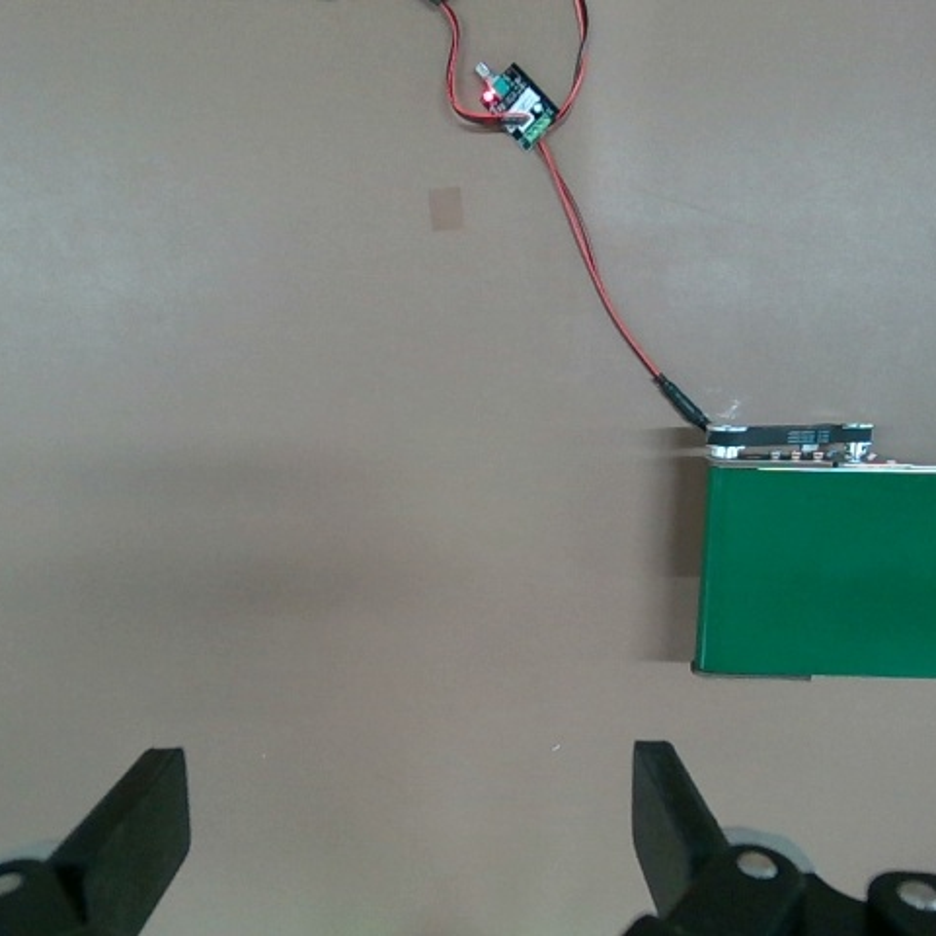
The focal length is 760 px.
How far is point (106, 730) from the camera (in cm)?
64.8
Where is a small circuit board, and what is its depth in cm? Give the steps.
Position in the image: (509, 92)
Opposite edges: (480, 63), (545, 133)
Span in pixels = √((545 − 480)² + (133 − 63)²) = 96 px
Actual span ≈ 6.7 cm
Depth = focal length × actual span ÷ span in pixels = 760 × 6.7 ÷ 96 = 53.0 cm
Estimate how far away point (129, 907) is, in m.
0.124
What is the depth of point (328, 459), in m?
0.593
